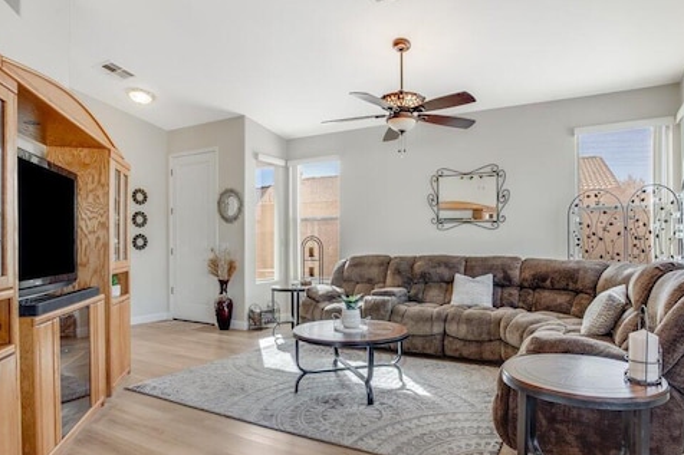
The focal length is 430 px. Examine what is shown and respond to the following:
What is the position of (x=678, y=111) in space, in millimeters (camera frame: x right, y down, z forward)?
(3332, -1146, 4060)

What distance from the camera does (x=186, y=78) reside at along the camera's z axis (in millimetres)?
5129

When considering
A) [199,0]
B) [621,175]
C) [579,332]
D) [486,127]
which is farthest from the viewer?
[486,127]

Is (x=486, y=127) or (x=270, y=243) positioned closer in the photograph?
(x=486, y=127)

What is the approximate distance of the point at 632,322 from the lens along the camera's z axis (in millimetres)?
2455

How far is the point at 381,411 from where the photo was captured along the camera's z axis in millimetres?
2875

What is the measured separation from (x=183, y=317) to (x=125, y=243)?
10.1 feet

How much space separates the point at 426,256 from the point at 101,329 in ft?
11.5

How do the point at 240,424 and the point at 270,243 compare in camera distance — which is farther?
the point at 270,243

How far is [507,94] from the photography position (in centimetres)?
477

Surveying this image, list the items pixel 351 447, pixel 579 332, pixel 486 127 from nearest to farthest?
pixel 351 447, pixel 579 332, pixel 486 127

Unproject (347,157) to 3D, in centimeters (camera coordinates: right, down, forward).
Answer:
(9, -101, 623)

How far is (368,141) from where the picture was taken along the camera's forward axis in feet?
19.8

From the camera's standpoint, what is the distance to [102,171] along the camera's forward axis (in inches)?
129

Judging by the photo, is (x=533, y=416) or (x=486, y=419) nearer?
(x=533, y=416)

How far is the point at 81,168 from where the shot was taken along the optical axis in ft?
10.8

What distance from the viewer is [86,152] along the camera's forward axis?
10.7ft

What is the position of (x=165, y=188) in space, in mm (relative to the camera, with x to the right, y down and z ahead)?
(-2678, -580, 6721)

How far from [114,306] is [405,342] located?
2.72 metres

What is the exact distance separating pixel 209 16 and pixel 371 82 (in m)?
1.72

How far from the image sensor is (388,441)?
2442mm

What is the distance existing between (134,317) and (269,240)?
2161 mm

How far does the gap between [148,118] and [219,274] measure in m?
2.54
